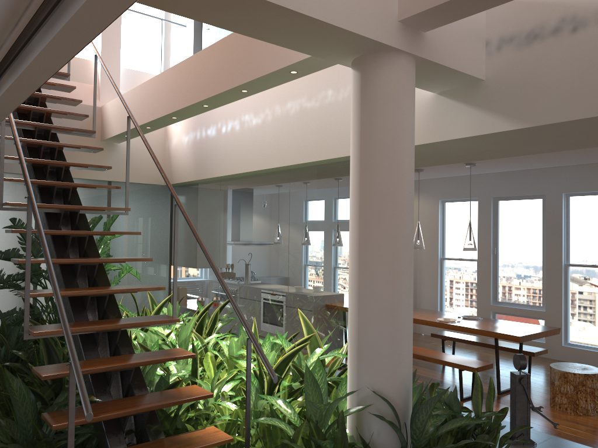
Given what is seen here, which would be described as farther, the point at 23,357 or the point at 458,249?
the point at 458,249

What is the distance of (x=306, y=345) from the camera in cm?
328

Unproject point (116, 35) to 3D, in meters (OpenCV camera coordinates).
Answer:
(-2.11, -2.18, 5.99)

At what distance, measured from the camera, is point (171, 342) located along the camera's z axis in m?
4.43

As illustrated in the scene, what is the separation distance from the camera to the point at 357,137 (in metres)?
2.59

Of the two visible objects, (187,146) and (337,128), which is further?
(187,146)

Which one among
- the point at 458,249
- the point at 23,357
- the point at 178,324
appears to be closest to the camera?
the point at 23,357

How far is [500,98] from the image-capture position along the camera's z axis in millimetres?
2881

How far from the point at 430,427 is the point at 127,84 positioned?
5.27 meters

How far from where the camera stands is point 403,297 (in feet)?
8.26

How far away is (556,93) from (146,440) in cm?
267

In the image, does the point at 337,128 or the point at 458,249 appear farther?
the point at 458,249

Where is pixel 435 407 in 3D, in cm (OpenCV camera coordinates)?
(80, 107, 301)

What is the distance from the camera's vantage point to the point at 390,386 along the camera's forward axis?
2.48 meters

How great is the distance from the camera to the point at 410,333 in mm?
2563

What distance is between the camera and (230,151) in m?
5.09

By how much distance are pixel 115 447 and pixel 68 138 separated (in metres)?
4.12

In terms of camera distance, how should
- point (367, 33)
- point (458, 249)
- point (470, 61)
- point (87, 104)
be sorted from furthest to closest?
point (458, 249) > point (87, 104) > point (470, 61) > point (367, 33)

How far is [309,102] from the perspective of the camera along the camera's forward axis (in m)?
4.17

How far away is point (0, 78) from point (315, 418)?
6.95 feet

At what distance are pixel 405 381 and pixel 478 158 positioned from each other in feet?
6.59

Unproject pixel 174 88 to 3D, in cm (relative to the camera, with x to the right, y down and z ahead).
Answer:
(-105, -114, 437)

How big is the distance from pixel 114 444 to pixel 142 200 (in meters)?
4.17
